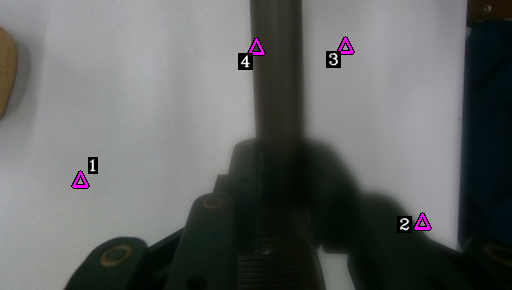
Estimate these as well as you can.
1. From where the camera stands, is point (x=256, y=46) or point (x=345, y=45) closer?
Point (x=256, y=46).
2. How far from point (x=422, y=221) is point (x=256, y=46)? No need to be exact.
Approx. 0.17 meters.
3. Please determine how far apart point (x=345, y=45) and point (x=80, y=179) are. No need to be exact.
Approx. 0.21 meters.
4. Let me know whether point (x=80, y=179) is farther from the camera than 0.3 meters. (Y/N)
N.
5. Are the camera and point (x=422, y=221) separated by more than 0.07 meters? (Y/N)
Y.
